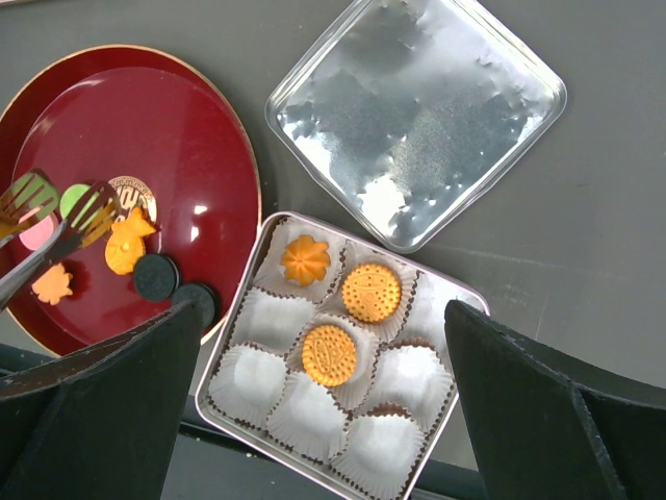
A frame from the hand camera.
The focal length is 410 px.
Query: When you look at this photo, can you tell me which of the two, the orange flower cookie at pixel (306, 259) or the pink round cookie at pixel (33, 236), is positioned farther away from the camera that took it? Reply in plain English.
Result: The pink round cookie is the farther one.
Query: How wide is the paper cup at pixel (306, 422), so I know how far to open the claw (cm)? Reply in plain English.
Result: The paper cup at pixel (306, 422): about 6.0 cm.
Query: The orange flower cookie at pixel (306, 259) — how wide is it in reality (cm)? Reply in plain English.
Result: Something like 3.8 cm.
